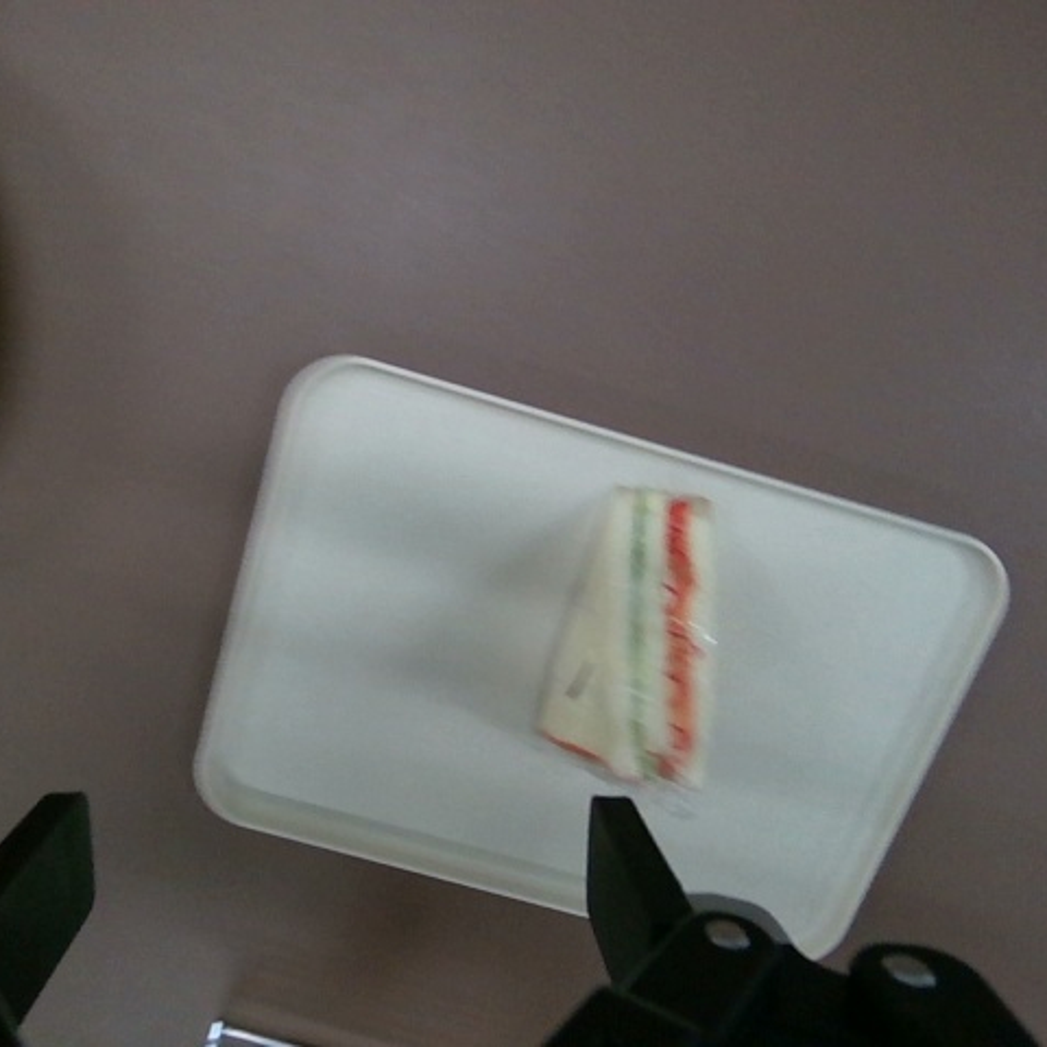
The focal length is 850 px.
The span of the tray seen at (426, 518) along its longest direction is 384 mm.
